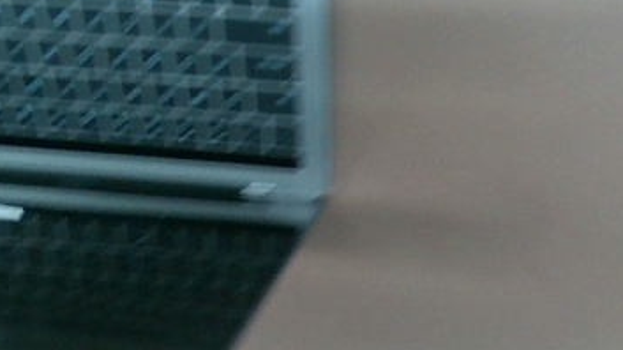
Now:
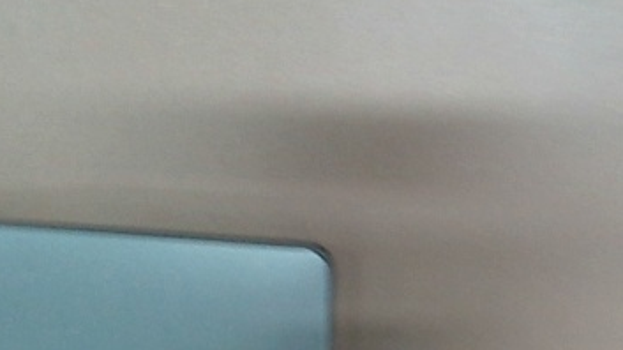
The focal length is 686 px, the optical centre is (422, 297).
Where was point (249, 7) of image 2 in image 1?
out of view
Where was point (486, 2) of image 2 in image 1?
out of view
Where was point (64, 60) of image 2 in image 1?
out of view
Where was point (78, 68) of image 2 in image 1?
out of view
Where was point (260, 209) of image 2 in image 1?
out of view
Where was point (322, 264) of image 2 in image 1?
out of view
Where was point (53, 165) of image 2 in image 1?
out of view
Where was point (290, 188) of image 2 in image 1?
out of view
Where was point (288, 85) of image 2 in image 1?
out of view
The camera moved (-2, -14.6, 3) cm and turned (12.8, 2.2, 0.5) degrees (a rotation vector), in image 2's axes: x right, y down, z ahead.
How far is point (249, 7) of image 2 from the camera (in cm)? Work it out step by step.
Match in image 1: out of view, so can't triangulate
Depth ~ 27.8 cm
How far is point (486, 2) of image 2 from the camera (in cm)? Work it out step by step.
Match in image 1: out of view, so can't triangulate
Depth ~ 27.5 cm
